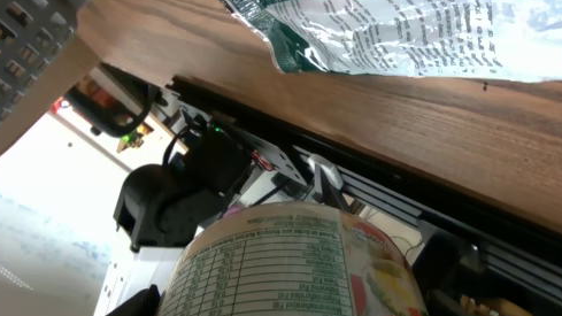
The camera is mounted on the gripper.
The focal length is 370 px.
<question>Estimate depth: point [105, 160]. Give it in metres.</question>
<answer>About 2.38 m.</answer>
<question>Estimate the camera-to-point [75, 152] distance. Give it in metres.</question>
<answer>About 2.27 m.</answer>
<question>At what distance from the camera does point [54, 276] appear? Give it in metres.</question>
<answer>About 2.40 m.</answer>
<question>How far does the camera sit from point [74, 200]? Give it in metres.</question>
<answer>About 2.34 m.</answer>
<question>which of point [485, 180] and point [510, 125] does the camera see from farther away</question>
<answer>Point [485, 180].</answer>
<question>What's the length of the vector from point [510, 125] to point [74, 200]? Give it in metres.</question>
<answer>About 2.60 m.</answer>
